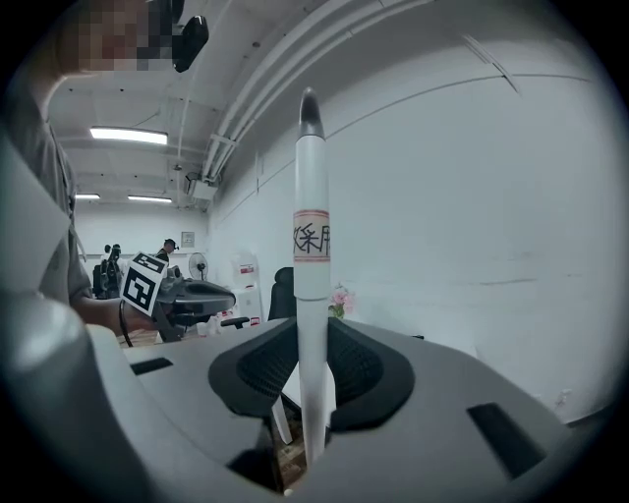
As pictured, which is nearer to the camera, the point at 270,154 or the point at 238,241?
the point at 270,154

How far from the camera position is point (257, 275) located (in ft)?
5.704

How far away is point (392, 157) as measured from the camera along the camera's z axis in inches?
27.19

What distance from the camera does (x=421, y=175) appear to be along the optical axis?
601 millimetres

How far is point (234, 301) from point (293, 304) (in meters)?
0.902

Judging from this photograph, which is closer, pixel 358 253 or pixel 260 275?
pixel 358 253

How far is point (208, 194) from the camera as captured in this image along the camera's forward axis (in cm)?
280.2

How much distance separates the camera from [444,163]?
51.5cm

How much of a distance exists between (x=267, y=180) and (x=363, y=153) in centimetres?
113.3

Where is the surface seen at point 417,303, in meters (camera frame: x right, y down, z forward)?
(0.506, 0.281, 0.630)

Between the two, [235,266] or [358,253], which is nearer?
[358,253]

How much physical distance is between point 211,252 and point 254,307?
3123 mm

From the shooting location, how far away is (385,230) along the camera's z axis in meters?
0.747

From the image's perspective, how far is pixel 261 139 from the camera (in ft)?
5.622

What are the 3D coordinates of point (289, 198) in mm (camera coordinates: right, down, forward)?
(-237, -433, 1290)

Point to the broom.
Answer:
(311, 295)

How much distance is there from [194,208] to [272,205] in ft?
14.403

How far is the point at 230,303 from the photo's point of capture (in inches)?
9.21
